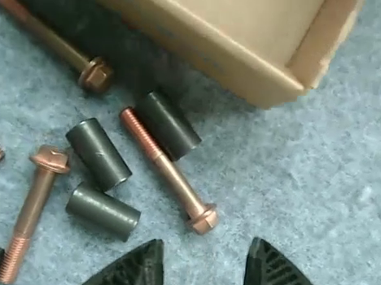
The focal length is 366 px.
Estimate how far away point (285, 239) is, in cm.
20.5
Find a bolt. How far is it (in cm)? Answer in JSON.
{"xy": [168, 170], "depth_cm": 18.7}
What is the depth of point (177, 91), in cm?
19.4
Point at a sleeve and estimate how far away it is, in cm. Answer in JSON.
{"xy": [168, 123], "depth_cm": 18.0}
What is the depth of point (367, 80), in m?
0.20
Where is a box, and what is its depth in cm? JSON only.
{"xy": [246, 27], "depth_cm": 19.4}
